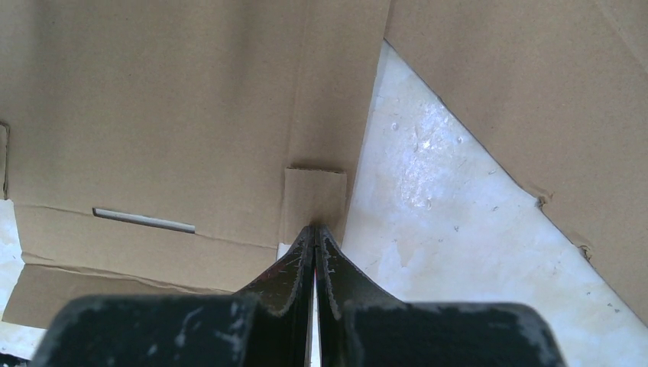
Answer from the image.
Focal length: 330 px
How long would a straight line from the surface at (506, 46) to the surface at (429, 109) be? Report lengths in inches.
The straight-line distance between the surface at (506, 46) and the surface at (429, 109) is 1.4 inches.
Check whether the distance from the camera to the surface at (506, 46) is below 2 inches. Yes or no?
no
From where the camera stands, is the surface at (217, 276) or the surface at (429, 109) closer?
Between the surface at (217, 276) and the surface at (429, 109), the one that comes first in depth is the surface at (429, 109).
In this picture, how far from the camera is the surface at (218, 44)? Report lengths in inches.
The image puts the surface at (218, 44) at a depth of 5.0 inches.
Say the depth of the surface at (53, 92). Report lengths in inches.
The distance between the camera and the surface at (53, 92) comes out to 5.4 inches.
